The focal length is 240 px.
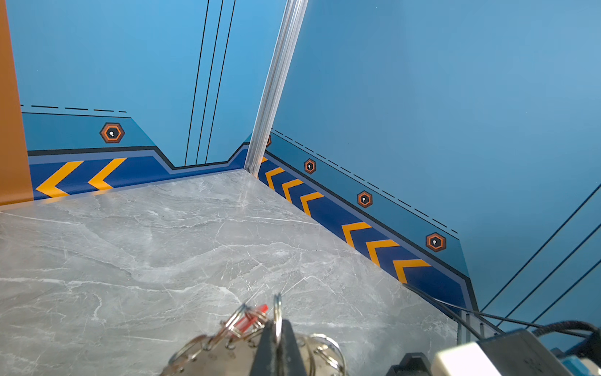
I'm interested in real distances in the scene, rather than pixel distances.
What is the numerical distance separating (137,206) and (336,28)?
25.96 inches

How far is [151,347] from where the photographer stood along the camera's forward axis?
0.29 meters

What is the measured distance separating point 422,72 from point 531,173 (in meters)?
0.29

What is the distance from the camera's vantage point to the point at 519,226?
1.825ft

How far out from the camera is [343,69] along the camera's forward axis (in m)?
0.70

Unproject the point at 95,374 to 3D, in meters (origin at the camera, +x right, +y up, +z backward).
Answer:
(-0.229, -0.195, -0.247)

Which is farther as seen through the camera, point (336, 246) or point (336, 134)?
point (336, 134)

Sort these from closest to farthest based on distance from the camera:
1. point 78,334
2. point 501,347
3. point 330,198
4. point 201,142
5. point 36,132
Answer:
point 501,347 < point 78,334 < point 36,132 < point 201,142 < point 330,198

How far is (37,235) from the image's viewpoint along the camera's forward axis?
34.9cm

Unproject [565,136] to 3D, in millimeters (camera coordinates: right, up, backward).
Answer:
(487, 88, -506)

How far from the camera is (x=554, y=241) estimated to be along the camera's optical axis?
0.53 m

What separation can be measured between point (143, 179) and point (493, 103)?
816 mm

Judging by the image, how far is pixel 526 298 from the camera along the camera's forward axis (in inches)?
22.36

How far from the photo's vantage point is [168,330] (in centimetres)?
31.6

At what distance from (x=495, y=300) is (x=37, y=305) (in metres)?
0.85

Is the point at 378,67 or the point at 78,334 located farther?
the point at 378,67

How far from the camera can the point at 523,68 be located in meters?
0.52

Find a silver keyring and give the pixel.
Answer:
(277, 308)
